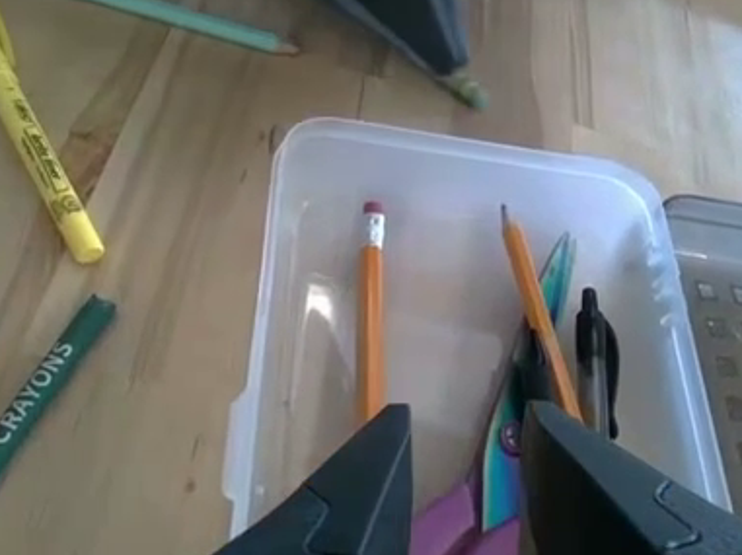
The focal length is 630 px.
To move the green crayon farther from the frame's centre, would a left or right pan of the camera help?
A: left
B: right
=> B
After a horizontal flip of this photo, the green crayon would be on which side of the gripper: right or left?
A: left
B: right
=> B
